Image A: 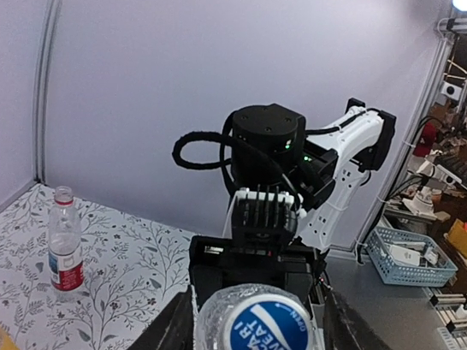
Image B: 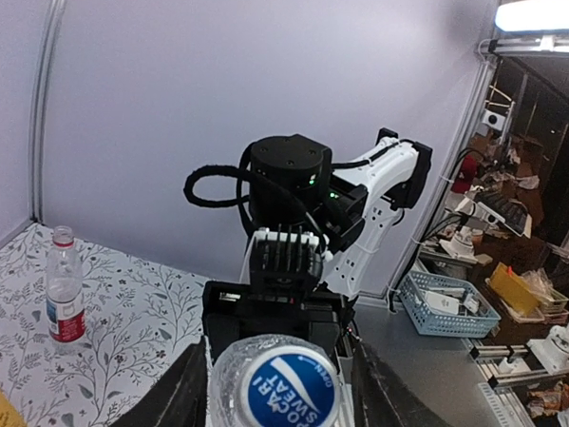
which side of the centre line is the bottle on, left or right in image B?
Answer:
Left.
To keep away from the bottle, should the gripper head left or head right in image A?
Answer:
Right.
